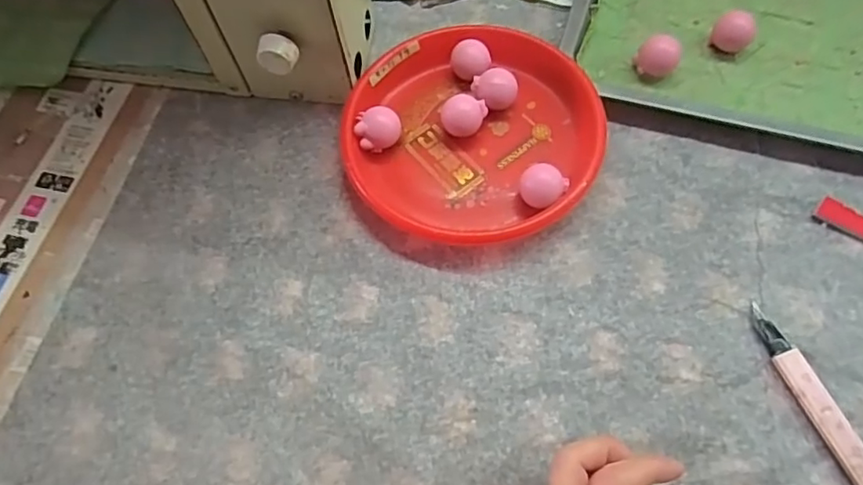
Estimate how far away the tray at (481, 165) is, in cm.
41.6
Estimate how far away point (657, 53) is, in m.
0.422
